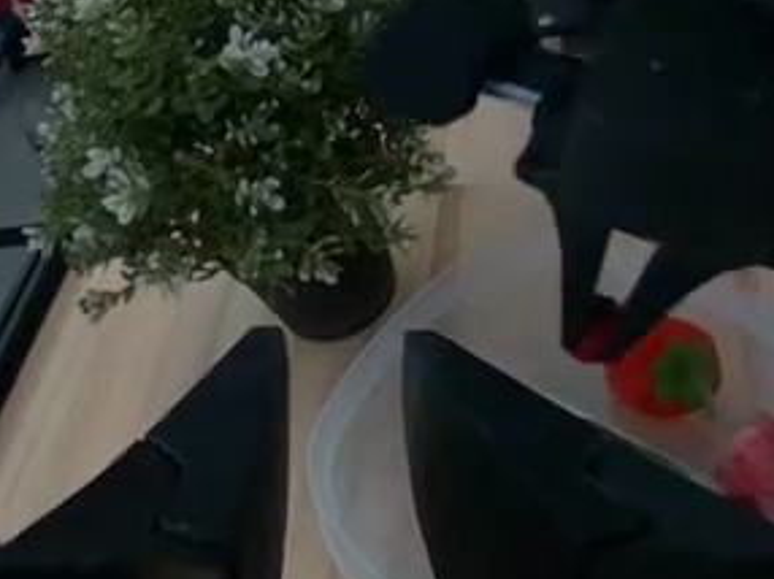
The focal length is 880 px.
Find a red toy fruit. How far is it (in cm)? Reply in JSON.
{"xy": [664, 380], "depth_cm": 31.9}
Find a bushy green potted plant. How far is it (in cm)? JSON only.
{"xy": [231, 163], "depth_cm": 33.1}
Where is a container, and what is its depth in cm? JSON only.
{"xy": [488, 307], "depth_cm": 40.1}
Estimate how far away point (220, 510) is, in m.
0.06
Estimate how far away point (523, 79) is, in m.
0.26
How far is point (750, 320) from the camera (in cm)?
35.5
